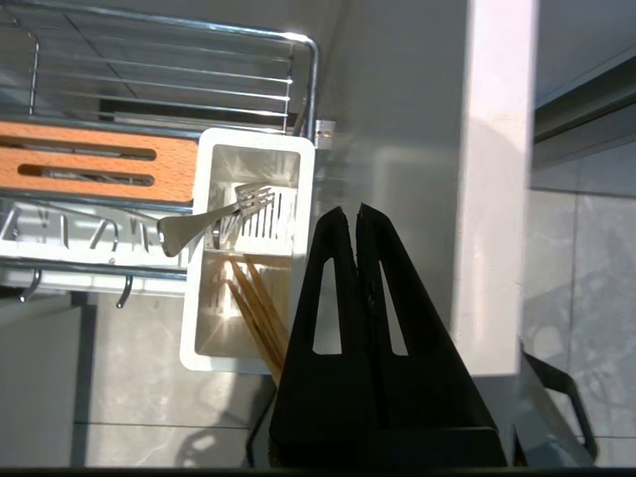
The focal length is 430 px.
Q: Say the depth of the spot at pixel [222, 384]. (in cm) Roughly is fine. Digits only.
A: 89
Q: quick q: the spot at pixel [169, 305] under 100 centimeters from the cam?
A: Yes
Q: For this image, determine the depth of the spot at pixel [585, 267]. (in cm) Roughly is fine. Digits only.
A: 96
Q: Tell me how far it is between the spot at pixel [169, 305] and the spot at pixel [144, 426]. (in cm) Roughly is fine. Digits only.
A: 26
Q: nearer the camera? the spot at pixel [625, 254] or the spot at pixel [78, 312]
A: spot at pixel [78, 312]
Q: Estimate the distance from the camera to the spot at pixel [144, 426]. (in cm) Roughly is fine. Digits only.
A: 87
